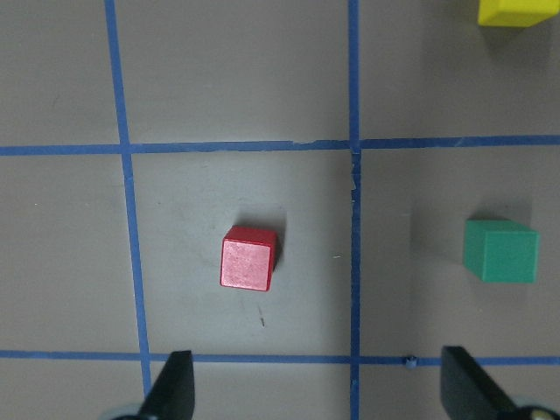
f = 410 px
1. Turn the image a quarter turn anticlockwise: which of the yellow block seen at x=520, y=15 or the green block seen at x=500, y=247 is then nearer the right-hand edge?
The green block
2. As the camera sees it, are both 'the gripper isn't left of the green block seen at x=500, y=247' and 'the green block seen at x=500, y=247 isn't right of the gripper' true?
No
